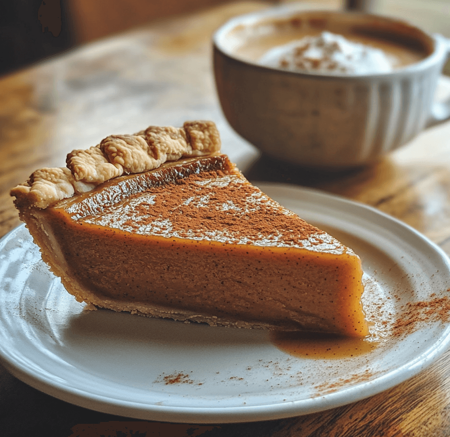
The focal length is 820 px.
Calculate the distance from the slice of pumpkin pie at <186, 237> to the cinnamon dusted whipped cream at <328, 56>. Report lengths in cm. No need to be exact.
11
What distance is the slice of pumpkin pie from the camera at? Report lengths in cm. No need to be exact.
28
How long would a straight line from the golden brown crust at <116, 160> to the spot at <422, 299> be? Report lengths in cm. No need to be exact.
12
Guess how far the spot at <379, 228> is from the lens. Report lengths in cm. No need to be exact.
31
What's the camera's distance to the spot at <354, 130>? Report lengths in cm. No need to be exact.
34
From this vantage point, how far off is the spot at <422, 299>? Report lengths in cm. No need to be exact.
27
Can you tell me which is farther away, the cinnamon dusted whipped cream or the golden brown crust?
cinnamon dusted whipped cream
